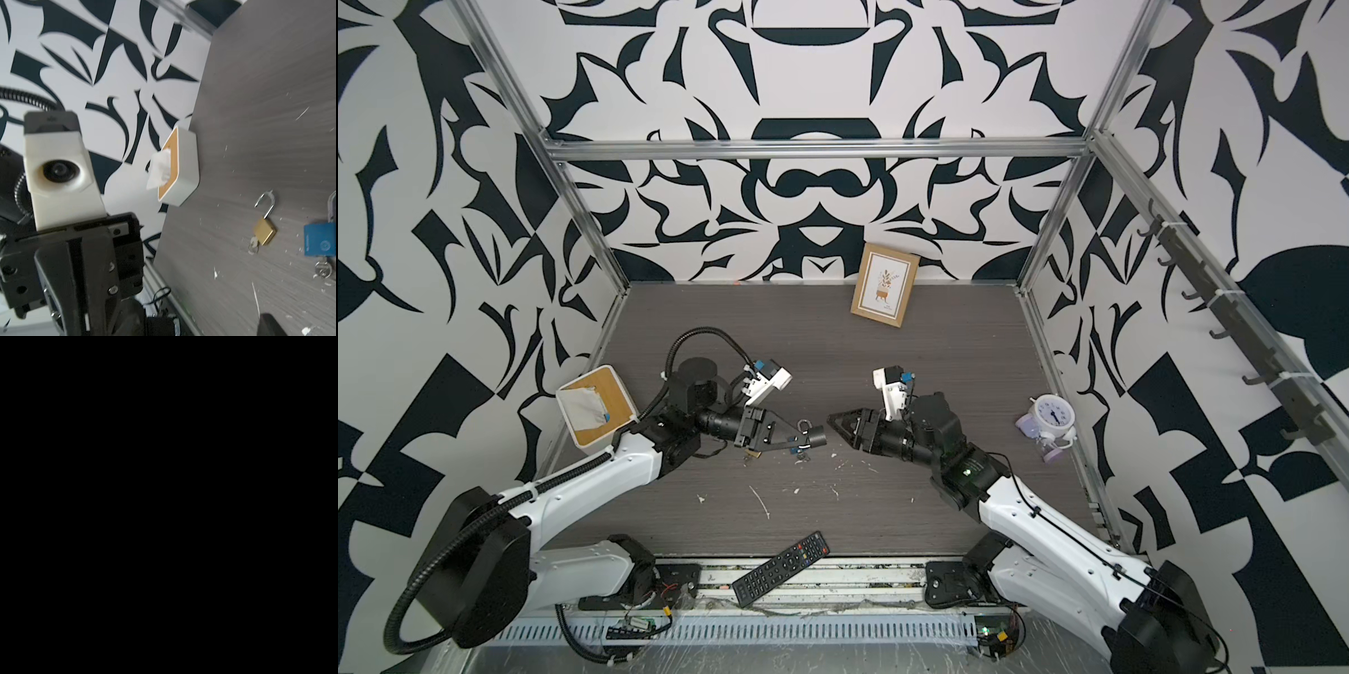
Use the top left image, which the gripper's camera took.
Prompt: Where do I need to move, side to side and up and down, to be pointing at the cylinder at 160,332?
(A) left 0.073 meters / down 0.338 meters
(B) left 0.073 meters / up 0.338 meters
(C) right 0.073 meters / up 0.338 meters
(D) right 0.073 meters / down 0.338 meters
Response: A

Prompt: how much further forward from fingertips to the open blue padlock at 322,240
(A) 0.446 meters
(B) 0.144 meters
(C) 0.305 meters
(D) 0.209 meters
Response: B

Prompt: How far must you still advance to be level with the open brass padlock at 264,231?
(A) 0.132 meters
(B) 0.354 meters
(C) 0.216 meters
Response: C

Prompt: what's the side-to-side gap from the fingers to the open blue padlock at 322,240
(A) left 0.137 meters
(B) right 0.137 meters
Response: B

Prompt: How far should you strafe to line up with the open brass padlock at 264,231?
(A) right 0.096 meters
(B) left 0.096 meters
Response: A

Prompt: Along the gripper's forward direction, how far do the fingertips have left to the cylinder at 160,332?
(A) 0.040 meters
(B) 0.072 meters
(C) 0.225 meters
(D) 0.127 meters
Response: C

